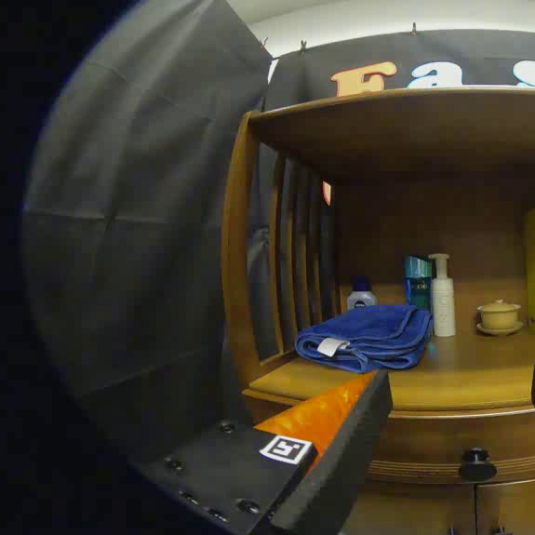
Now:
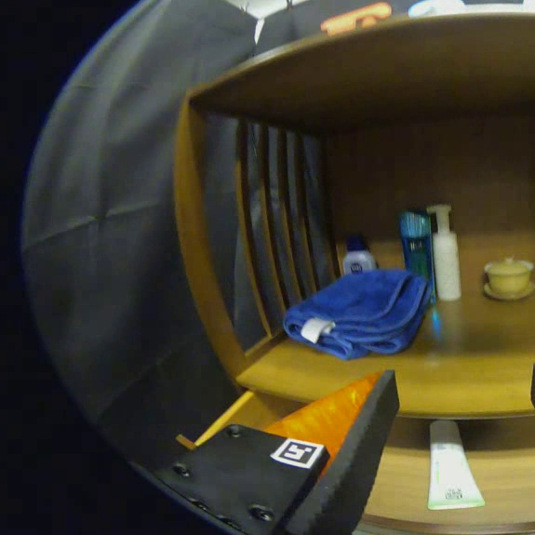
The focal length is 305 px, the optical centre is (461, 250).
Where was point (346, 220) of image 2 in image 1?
[352, 264]
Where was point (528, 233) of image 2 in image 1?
[515, 280]
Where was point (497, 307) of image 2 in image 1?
[489, 341]
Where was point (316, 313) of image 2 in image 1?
[331, 333]
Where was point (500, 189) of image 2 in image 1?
[490, 240]
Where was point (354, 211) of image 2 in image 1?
[360, 255]
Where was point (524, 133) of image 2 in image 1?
[511, 193]
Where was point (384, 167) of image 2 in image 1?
[390, 218]
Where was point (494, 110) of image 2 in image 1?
[488, 172]
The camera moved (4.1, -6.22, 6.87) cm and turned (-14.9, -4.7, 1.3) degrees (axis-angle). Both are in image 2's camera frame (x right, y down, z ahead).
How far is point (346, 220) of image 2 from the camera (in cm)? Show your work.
Same point in image 1: (352, 264)
Lens distortion: too large to triangulate
Depth ≈ 56.9 cm
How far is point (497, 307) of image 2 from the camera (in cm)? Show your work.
Same point in image 1: (489, 341)
Lens distortion: too large to triangulate
Depth ≈ 48.2 cm
